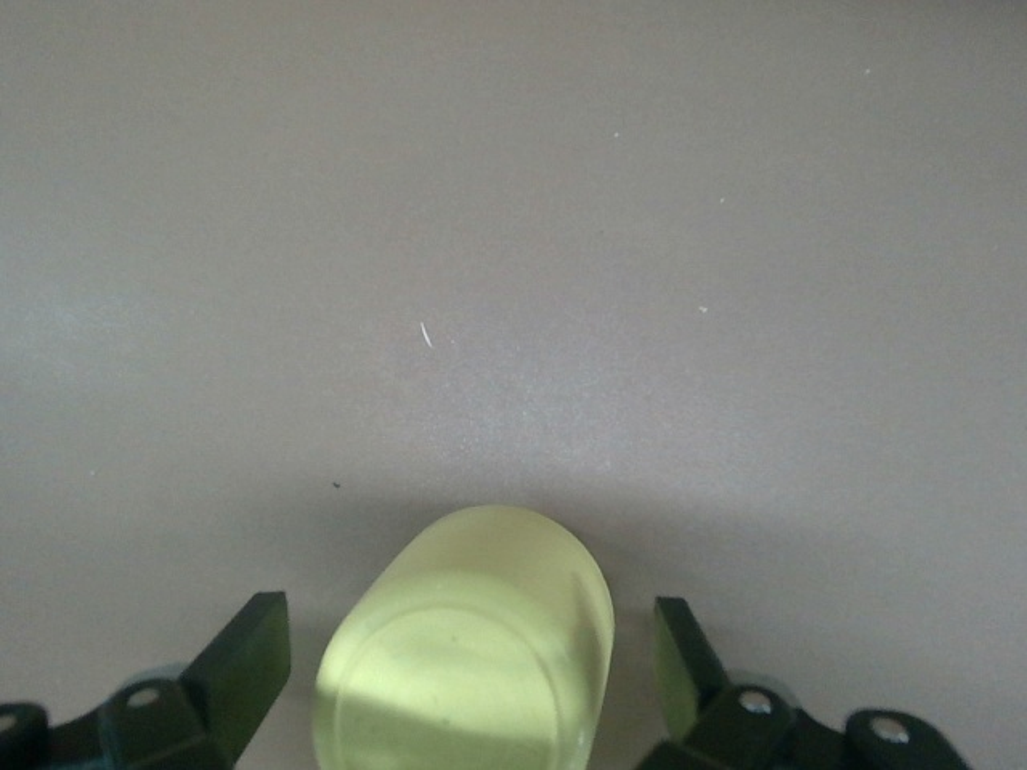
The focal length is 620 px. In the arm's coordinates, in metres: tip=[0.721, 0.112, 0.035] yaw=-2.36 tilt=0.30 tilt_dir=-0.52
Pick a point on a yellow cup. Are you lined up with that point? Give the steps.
Yellow cup: at (469, 644)
Where the gripper would land: (476, 613)
Offset right in the image ≈ 0.005 m
Offset up in the image ≈ 0.002 m
Image right, in the arm's axes = (cos(yaw), sin(yaw)) = (cos(-2.36), sin(-2.36)) = (-0.710, -0.704)
Image up, in the arm's axes = (-sin(yaw), cos(yaw)) = (0.704, -0.710)
Move = offset right × image right + offset up × image up = 0.005 × (-0.710, -0.704) + 0.002 × (0.704, -0.710) = (-0.002, -0.005) m
Target = tip + move = (0.721, 0.112) + (-0.002, -0.005) = (0.719, 0.107) m
Distance to move = √((-0.002)² + (-0.005)²) = 0.005 m
Lined up (within 0.02 m)? 0.005 < 0.02, so yes
